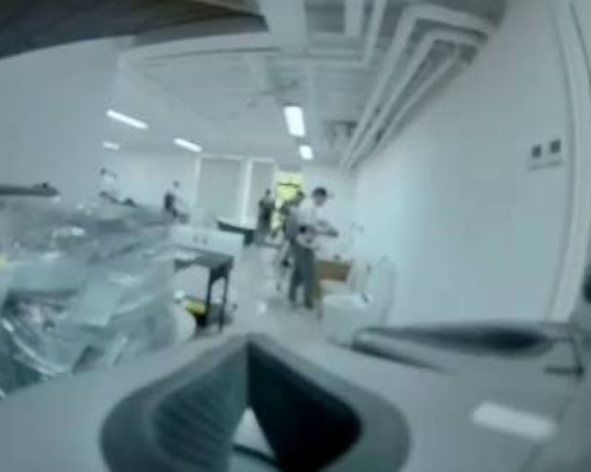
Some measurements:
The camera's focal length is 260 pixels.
<question>Between point <365, 9> and point <428, 302>, how far is it? (in feet) Answer in JSON.</question>
<answer>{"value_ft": 6.3}</answer>
<question>Ranking point <365, 9> and point <170, 76> by distance from the camera, which comes out farther? Answer in JSON.</question>
<answer>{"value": "point <170, 76>"}</answer>
<question>Tell me the distance between point <234, 350> and point <463, 304>. (in feet) Answer in JSON.</question>
<answer>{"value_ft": 5.3}</answer>
